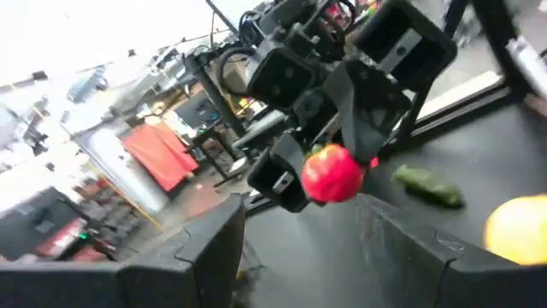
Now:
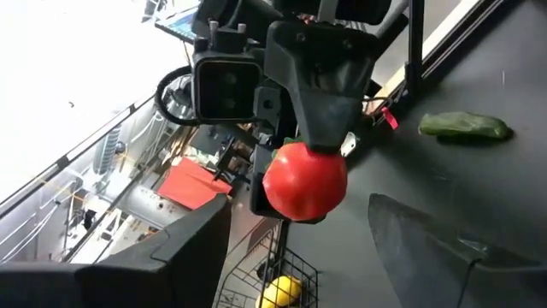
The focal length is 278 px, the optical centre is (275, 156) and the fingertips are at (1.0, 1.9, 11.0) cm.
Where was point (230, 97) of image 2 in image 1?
[278, 85]
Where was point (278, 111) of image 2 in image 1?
[311, 115]
